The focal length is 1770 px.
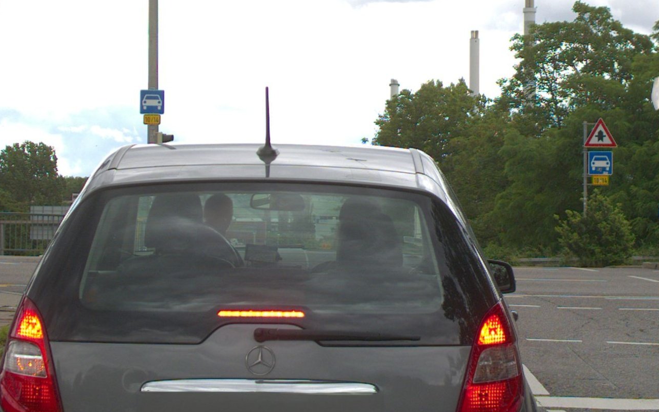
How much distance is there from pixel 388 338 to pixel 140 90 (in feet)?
128

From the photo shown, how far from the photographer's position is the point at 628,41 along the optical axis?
73676 millimetres

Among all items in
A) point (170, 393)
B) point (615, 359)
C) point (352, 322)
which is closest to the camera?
point (170, 393)

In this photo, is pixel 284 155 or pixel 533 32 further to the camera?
pixel 533 32

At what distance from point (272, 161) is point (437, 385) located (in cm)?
97

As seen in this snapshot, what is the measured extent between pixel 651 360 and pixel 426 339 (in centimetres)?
958

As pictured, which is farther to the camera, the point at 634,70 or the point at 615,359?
the point at 634,70

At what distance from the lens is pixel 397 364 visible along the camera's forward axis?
16.6 feet

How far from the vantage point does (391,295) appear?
18.1 feet

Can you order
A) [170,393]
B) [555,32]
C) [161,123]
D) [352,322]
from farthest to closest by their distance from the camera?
[555,32] > [161,123] > [352,322] > [170,393]

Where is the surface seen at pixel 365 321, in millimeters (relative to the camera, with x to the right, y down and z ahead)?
(112, 358, 5490)

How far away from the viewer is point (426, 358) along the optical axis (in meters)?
5.21

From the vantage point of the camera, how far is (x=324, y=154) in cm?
559

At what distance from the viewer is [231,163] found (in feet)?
19.2

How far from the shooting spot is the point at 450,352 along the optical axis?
5.14 metres

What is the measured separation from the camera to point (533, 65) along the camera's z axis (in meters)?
73.9

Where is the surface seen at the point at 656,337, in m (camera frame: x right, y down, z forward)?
(3.04, 1.22, 16.40)

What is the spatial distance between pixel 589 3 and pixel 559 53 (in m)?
4.01

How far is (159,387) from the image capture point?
16.7ft

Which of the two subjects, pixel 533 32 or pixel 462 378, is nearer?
pixel 462 378

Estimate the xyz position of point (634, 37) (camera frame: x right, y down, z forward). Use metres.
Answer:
(12.84, -7.06, 74.01)

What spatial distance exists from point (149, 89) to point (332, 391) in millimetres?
38871

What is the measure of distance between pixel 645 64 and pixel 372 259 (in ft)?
221
